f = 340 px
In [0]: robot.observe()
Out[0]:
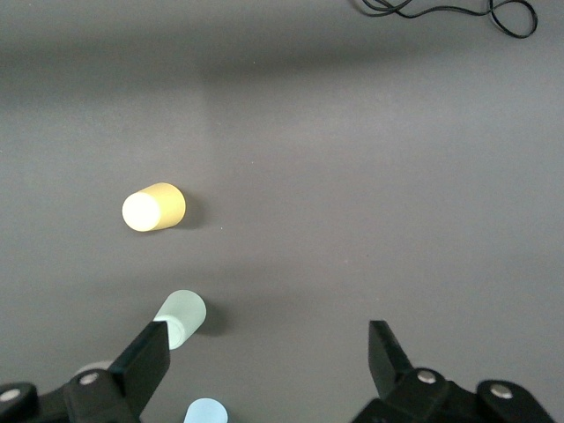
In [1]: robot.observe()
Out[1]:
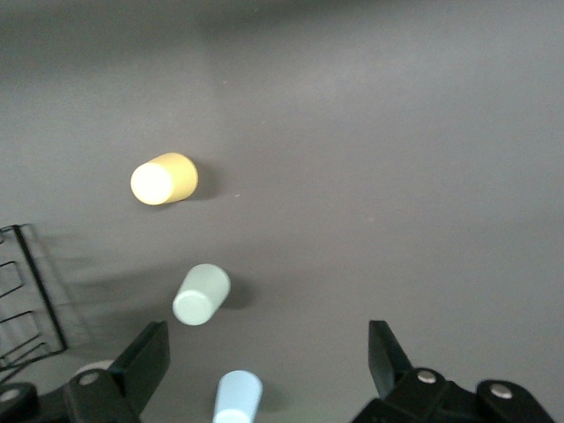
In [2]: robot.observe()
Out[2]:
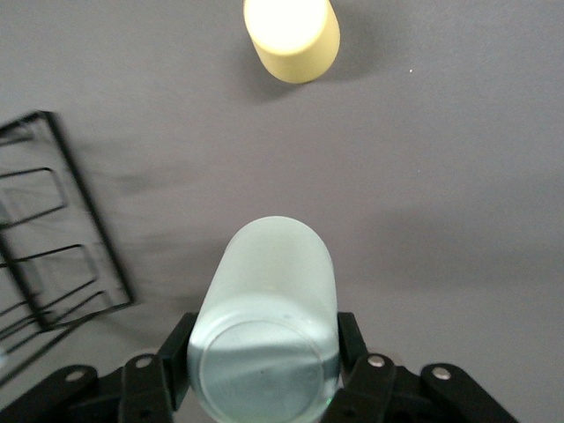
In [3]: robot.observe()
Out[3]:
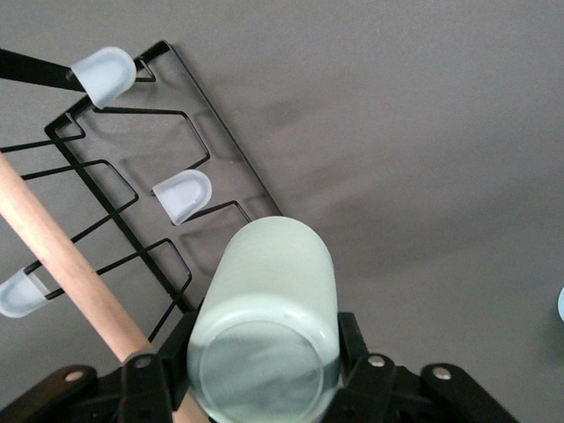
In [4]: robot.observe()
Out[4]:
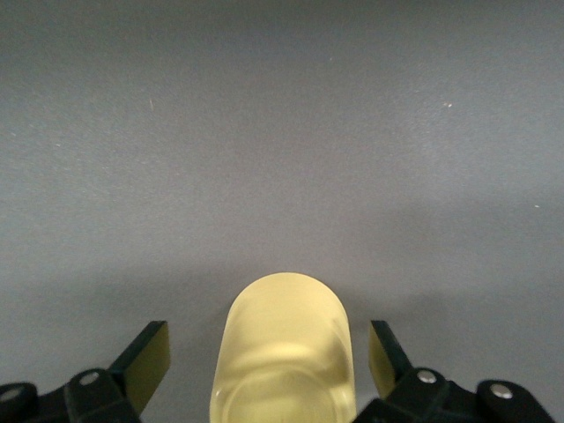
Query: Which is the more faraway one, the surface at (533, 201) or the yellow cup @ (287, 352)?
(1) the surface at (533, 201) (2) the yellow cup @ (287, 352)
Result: 1
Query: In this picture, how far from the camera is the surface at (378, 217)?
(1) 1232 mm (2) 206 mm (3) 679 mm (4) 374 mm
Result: 2
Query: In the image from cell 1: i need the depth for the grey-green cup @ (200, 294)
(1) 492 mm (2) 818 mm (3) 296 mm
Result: 1
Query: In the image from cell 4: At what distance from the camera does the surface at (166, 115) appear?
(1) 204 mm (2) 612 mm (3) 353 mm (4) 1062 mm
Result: 1
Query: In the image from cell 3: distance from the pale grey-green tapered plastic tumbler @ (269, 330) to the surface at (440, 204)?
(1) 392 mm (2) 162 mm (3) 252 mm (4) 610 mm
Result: 3
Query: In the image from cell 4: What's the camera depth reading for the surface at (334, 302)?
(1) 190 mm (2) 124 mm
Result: 1
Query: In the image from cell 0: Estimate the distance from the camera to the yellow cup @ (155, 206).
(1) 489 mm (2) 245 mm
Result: 1
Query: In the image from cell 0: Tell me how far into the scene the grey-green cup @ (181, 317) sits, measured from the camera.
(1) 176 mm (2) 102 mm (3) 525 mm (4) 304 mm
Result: 3
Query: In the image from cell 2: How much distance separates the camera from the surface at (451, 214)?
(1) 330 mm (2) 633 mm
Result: 1
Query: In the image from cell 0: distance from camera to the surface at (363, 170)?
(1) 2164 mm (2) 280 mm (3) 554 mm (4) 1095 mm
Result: 3
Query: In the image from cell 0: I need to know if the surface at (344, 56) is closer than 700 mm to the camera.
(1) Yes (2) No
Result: 1
